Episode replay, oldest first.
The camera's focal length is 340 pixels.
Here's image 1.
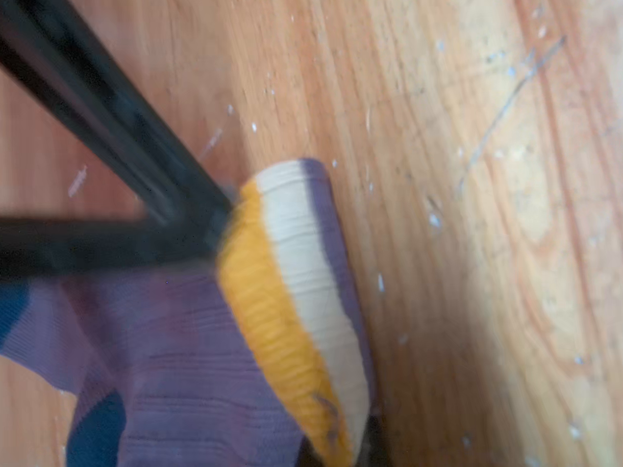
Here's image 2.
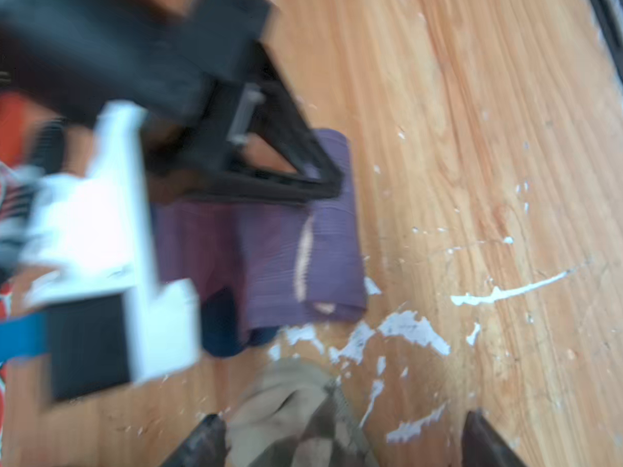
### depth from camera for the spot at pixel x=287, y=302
20.6 centimeters.

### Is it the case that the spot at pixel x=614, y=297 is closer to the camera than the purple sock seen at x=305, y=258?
Yep.

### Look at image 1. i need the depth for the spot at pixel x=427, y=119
8.7 centimeters.

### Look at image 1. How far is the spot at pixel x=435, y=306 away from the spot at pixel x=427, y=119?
4.5 centimeters.

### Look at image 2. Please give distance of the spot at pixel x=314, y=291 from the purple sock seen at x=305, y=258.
2.0 centimeters.

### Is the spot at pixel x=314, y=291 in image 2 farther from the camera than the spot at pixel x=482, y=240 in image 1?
Yep.

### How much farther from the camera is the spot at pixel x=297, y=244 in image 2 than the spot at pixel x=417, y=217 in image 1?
11.3 centimeters.

